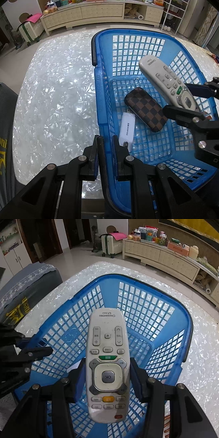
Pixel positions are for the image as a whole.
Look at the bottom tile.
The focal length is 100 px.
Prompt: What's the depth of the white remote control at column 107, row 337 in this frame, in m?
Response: 0.111 m.

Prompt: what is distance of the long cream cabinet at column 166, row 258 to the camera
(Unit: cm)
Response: 98.1 cm.

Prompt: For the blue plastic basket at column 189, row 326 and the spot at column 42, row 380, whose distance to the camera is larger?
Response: The spot at column 42, row 380.

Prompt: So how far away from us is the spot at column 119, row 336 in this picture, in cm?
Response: 11.2 cm.

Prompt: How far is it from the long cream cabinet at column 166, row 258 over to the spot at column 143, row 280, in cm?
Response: 114.3 cm.

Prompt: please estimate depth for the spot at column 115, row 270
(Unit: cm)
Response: 42.3 cm.

